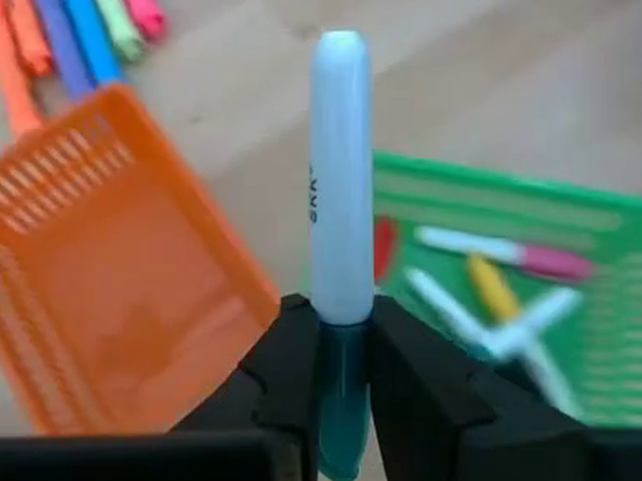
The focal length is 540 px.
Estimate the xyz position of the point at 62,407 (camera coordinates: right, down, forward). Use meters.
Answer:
(-0.118, 0.076, 0.238)

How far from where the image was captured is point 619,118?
0.319 m

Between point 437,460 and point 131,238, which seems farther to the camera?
point 131,238

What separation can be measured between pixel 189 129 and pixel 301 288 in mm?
118

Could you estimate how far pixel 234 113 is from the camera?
318mm

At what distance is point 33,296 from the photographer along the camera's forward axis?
10.69 inches

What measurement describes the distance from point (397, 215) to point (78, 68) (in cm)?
20.9

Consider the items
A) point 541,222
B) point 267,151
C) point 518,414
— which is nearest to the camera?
point 518,414

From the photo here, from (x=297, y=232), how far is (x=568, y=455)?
10.10 inches

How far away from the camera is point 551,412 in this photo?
0.065 meters

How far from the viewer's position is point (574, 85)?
32.5 centimetres

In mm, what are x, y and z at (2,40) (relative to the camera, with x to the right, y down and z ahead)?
(-200, -126, 318)

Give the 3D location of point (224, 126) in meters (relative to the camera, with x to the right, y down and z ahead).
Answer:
(-0.058, -0.068, 0.316)

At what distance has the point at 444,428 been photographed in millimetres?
67

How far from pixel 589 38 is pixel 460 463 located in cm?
34.4

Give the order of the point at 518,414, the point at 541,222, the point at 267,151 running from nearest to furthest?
1. the point at 518,414
2. the point at 541,222
3. the point at 267,151

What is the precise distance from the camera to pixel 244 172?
30.7 cm

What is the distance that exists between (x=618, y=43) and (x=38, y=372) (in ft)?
1.220

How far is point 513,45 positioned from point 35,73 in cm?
29.8

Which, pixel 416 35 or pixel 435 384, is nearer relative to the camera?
pixel 435 384

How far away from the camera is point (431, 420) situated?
7.1 cm

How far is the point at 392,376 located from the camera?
86mm

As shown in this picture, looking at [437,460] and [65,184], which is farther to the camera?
[65,184]
